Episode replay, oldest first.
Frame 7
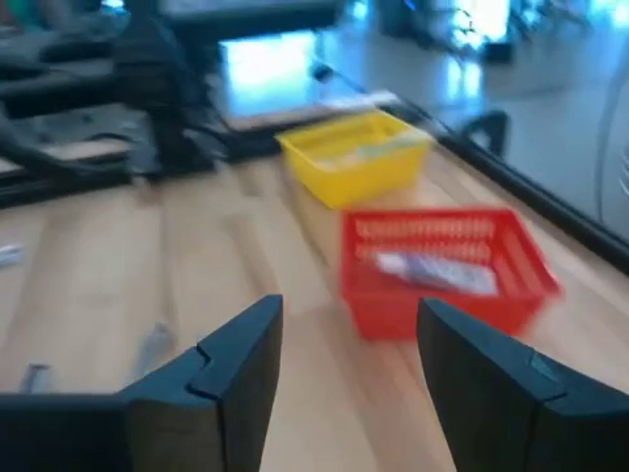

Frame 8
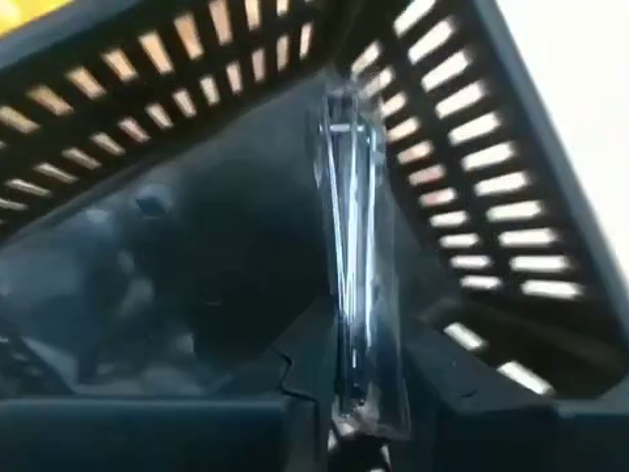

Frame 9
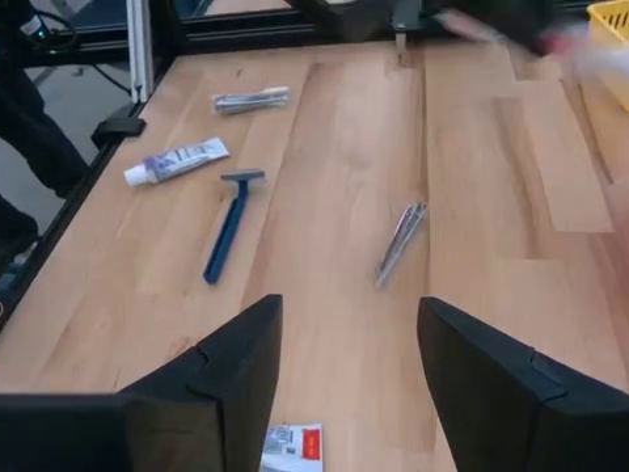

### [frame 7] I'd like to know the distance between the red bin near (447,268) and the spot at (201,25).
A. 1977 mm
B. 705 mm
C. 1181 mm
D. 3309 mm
B. 705 mm

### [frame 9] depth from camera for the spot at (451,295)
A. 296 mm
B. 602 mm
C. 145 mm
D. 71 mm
A. 296 mm

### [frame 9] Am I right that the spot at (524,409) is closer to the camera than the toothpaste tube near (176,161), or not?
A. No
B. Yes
B. Yes

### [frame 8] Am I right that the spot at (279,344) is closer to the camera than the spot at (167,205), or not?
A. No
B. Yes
B. Yes

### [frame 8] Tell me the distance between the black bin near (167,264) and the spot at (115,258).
14 mm

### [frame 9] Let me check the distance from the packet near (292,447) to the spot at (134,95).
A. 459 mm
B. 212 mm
A. 459 mm

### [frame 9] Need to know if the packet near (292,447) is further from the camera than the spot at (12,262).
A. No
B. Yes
A. No

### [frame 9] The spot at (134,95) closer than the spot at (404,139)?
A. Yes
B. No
B. No

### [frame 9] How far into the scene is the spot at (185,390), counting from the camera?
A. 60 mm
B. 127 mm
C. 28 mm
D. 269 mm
A. 60 mm

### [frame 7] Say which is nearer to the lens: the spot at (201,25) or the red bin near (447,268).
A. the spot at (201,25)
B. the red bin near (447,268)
B. the red bin near (447,268)

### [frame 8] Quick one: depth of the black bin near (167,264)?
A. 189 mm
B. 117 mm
B. 117 mm

